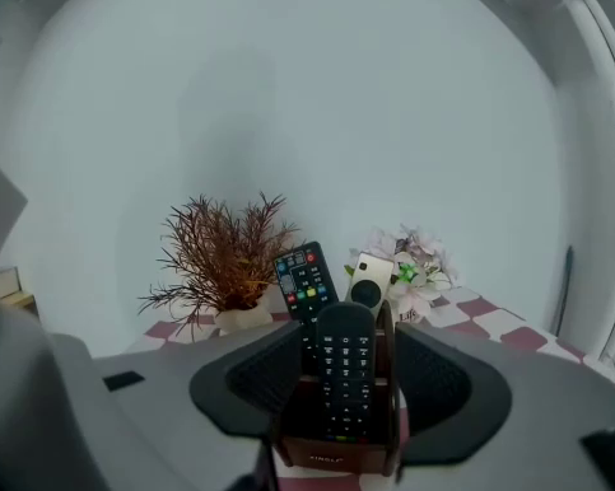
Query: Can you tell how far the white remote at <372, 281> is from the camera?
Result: Depth: 212 mm.
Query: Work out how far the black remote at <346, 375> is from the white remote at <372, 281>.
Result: My estimate is 110 mm.
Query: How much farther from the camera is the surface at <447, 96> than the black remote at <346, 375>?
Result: My estimate is 195 mm.
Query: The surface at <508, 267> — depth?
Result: I'd say 406 mm.
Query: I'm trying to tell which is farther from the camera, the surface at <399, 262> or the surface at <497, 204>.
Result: That would be the surface at <497, 204>.
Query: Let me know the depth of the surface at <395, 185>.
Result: Estimated at 378 mm.
